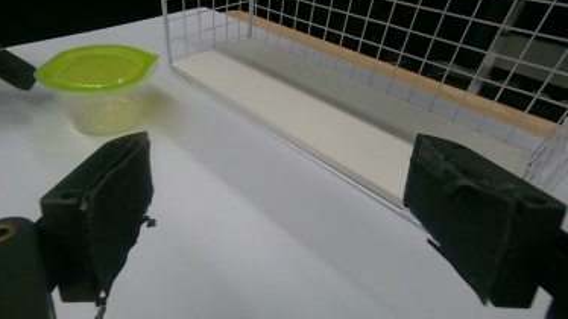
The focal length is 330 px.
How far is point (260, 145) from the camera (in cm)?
33.7
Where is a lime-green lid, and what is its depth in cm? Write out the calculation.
Position in the image: (104, 67)
Endpoints: (35, 74), (154, 62)
Apparent size = √((154 − 35)² + (74 − 62)²) = 120 px
Actual size ≈ 10.8 cm
Distance = focal length × actual size / apparent size = 330 × 10.8 / 120 = 29.7 cm
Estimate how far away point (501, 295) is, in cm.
6.6
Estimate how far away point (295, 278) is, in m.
0.222
